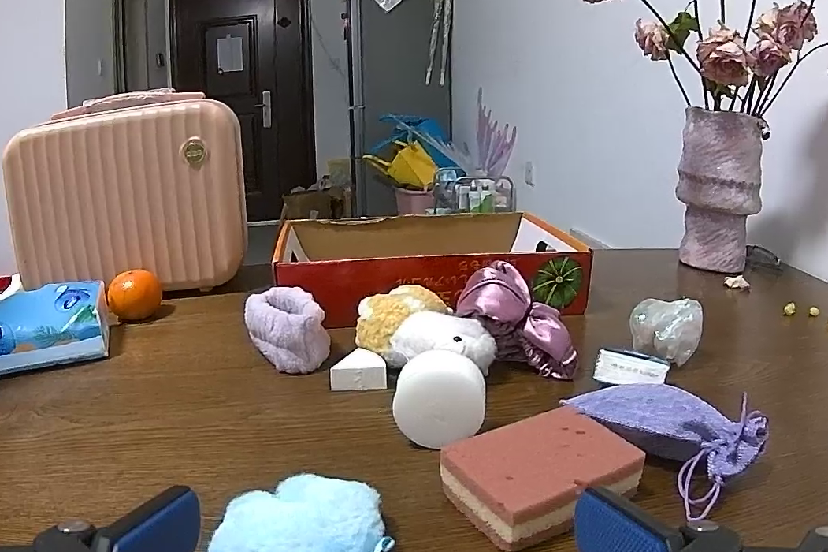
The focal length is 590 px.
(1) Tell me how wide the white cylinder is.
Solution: Around 58mm
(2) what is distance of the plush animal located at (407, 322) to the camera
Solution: Around 473mm
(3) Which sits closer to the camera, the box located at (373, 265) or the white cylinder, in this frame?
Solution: The white cylinder
